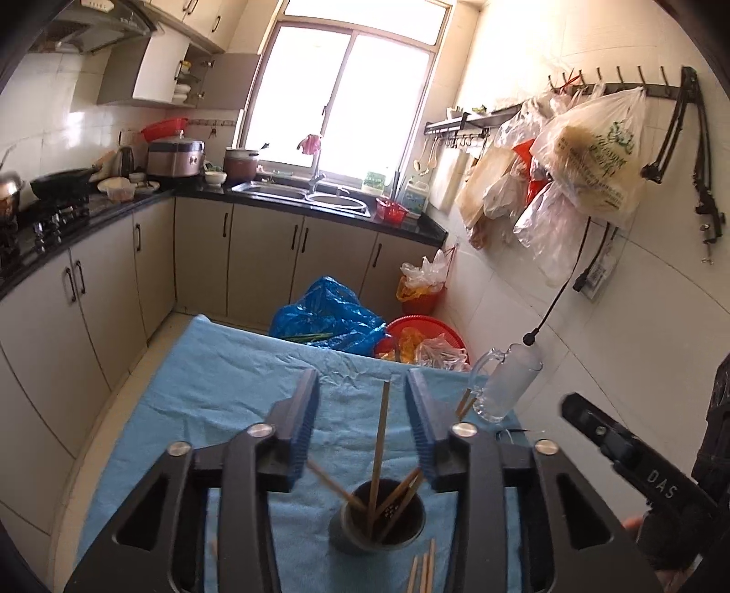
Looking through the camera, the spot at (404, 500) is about 23.6 centimetres away.
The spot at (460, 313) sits 109.7 centimetres from the camera.
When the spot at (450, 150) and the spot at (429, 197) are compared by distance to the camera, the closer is the spot at (450, 150).
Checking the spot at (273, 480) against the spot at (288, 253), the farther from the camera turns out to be the spot at (288, 253).
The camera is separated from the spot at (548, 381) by 57.8 centimetres.
